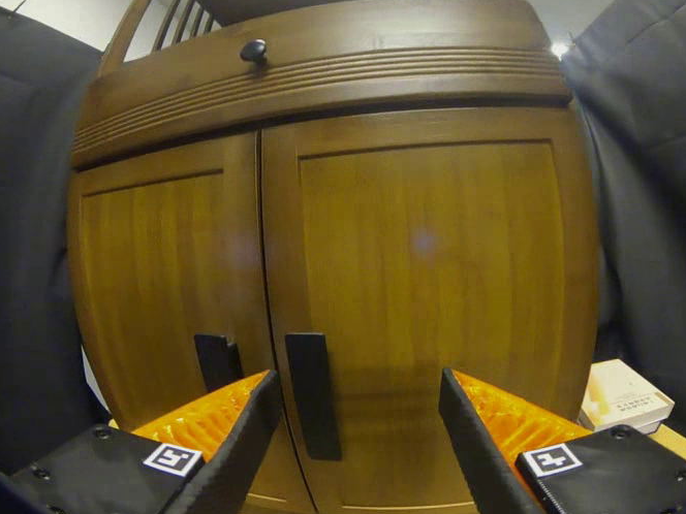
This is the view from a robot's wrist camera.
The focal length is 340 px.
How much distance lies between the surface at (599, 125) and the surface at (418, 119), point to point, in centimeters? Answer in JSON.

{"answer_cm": 102.1}

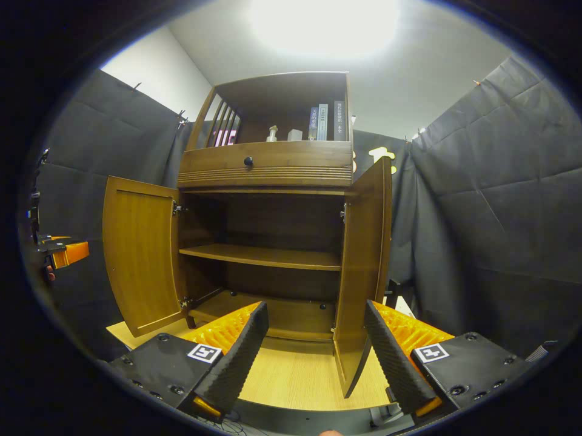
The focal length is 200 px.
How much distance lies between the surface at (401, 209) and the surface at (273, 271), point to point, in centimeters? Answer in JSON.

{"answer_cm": 90.7}

